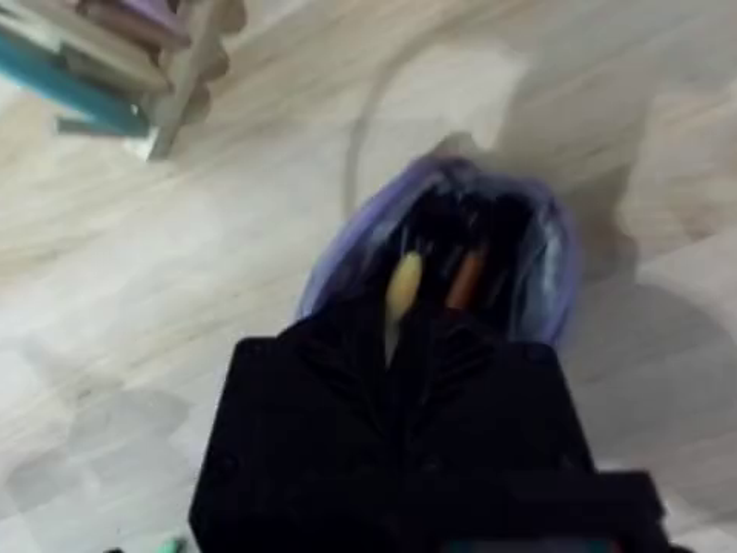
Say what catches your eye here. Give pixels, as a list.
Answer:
- tan pen (404, 292)

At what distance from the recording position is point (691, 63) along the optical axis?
234 millimetres

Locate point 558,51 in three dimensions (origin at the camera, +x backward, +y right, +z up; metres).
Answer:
(-0.247, 0.085, 0.101)

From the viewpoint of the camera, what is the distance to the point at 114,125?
0.779 ft

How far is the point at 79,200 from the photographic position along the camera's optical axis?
13.03 inches

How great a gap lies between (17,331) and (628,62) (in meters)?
0.378

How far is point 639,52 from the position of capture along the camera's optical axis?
23.8 centimetres

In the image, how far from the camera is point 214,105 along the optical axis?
29.7cm

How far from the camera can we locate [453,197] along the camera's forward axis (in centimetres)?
23.8

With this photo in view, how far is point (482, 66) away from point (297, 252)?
0.132m

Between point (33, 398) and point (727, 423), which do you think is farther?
point (33, 398)

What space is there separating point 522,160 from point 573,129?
26mm

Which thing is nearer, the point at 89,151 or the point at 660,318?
the point at 660,318

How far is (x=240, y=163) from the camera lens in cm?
30.0

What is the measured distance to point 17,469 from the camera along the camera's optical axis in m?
0.387

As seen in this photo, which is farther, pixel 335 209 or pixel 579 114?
pixel 335 209

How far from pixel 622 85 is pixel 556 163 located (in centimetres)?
4.3

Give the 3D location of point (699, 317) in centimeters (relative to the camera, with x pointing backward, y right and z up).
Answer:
(-25.3, 15.2, -1.9)
